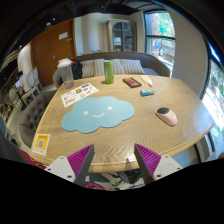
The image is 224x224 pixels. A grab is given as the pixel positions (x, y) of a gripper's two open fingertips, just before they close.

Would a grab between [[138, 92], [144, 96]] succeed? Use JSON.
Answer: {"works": true}

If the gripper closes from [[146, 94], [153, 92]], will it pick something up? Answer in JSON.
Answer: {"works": false, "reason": "finger_hits_object"}

